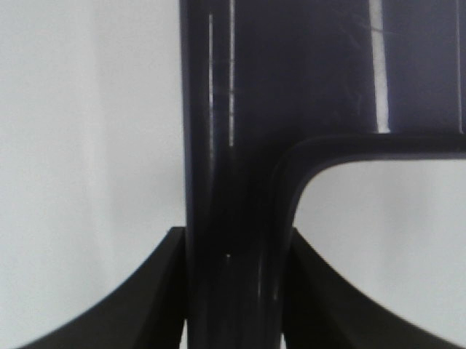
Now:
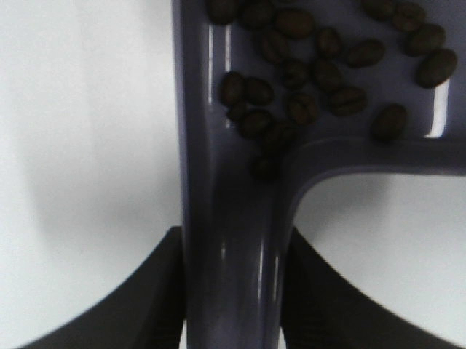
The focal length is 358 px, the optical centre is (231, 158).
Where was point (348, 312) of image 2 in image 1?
on the gripper
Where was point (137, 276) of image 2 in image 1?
on the gripper
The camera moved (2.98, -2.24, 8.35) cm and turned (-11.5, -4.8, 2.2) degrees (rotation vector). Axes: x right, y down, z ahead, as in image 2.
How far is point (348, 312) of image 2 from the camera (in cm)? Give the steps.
Same point in image 1: it moves with the camera, so can't triangulate
Depth: about 7.1 cm
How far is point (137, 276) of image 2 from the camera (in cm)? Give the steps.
Same point in image 1: it moves with the camera, so can't triangulate
Depth: about 8.6 cm
